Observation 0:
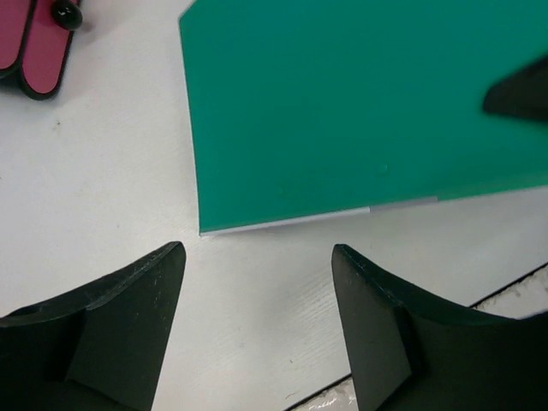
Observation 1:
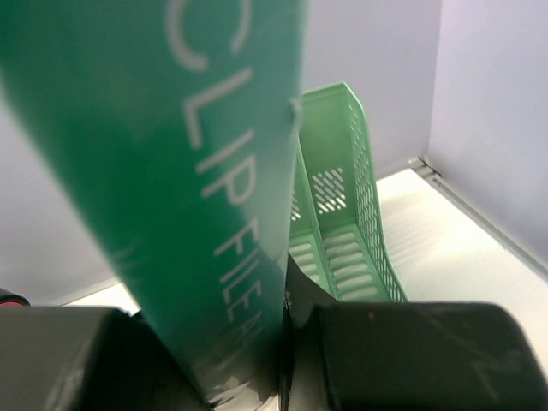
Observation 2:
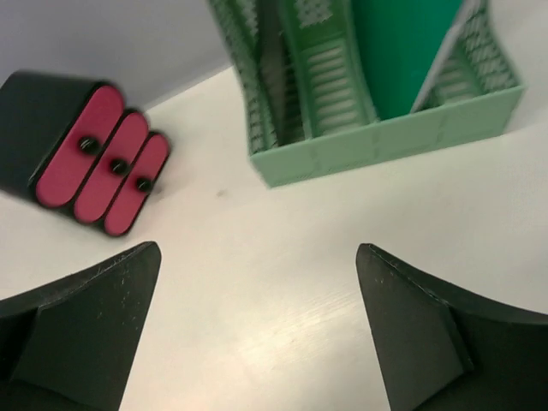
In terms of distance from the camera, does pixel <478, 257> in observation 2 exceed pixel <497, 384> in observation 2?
yep

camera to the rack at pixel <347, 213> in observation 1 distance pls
59.0 cm

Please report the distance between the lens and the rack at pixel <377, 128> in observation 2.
41.3 cm

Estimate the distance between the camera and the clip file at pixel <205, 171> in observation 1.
4.7 cm

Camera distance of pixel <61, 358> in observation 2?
8.0 cm

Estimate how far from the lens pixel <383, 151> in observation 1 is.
69.3 cm

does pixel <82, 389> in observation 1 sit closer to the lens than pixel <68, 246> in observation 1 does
yep

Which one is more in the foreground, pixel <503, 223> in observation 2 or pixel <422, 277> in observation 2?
pixel <422, 277> in observation 2

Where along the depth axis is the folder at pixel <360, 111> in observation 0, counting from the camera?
21.2 cm

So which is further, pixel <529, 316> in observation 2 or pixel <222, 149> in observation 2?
pixel <222, 149> in observation 2

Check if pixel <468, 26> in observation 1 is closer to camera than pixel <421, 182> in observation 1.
yep

